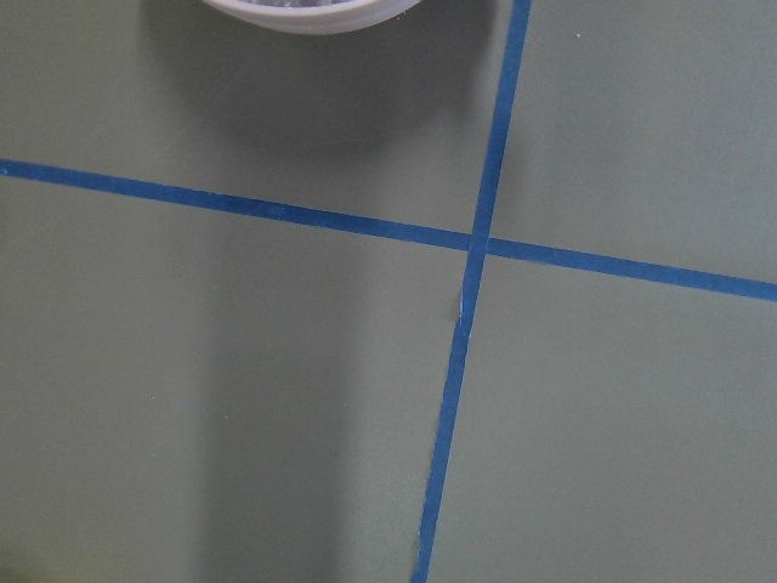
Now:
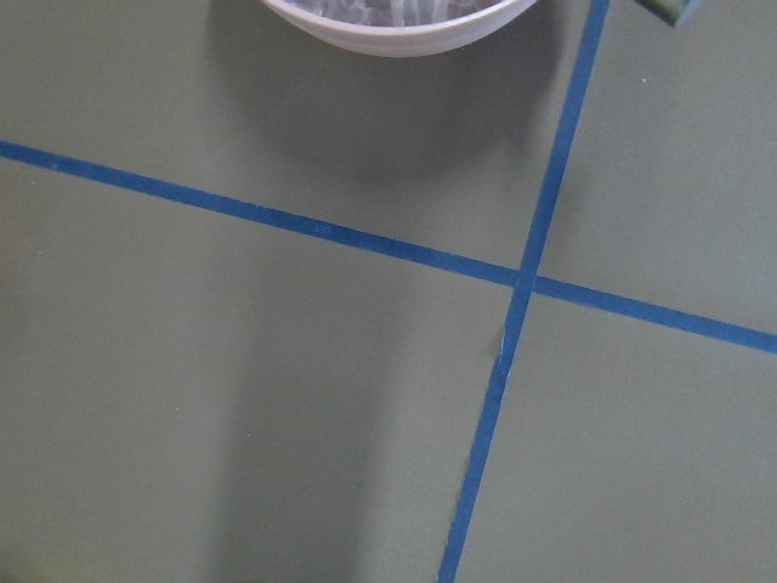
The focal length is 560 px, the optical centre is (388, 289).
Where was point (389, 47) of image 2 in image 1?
[316, 26]
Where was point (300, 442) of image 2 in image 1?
[276, 419]
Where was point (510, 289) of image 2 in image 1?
[465, 253]
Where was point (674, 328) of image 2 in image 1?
[624, 276]
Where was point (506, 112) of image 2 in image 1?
[446, 79]
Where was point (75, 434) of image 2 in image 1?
[58, 431]
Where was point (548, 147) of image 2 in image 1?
[490, 110]
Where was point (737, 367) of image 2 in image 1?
[687, 308]
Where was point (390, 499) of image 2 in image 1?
[367, 464]
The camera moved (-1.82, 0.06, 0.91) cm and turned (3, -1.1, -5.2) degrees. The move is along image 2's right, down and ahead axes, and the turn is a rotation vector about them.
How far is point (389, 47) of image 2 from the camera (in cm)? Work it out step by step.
Match in image 1: (316, 26)
Lens distortion: small
With the camera's turn undone = (316, 26) rotated by (-3, 1.1, 5.2) degrees = (351, 57)
Disparity in x = 351 − 389 = -38 px
Pixels from centre = 351 − 388 = -37 px
Depth = (focal length × move right − pixels from centre × move ahead) ÷ disparity = (560 × (-1.82) − (-37) × 0.91) ÷ (-38) = (-1019.2 − (-33.67)) ÷ (-38) = -985.53 ÷ (-38) = 25.9 cm
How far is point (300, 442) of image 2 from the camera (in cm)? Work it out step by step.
Match in image 1: (276, 419)
Lens distortion: small
With the camera's turn undone = (276, 419) rotated by (-3, 1.1, 5.2) degrees = (273, 439)
Disparity in x = 273 − 300 = -27 px
Pixels from centre = 273 − 388 = -115 px
Depth = (focal length × move right − pixels from centre × move ahead) ÷ disparity = (560 × (-1.82) − (-115) × 0.91) ÷ (-27) = (-1019.2 − (-104.65)) ÷ (-27) = -914.55 ÷ (-27) = 33.9 cm
